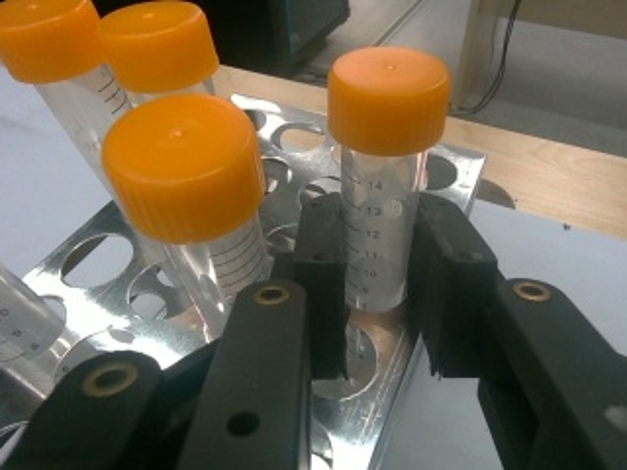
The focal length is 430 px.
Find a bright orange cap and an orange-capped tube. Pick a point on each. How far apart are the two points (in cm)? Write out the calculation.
Bright orange cap: pixel (155, 34), depth: about 7.9 cm
Orange-capped tube: pixel (388, 81), depth: about 6.2 cm
Difference in the image plane: about 4.4 cm
Depth difference = 7.9 - 6.2 = 1.7 cm
Total distance = sqrt(difference in the image plane^2 + depth difference^2) = sqrt(4.4^2 + 1.7^2) = 4.7 cm
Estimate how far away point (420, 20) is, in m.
2.00
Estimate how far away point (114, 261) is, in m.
0.21
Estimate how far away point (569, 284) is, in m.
0.20
